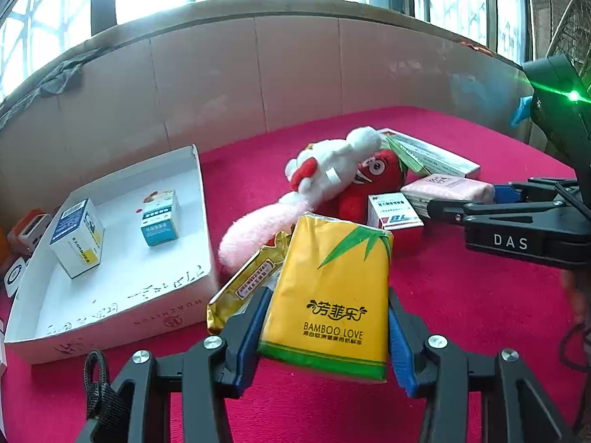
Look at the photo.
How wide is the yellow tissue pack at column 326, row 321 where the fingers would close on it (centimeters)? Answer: 4.6
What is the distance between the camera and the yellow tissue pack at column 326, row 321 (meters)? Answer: 0.092
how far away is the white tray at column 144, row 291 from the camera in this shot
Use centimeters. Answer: 17.5
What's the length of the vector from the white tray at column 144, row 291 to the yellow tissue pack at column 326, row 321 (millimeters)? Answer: 178
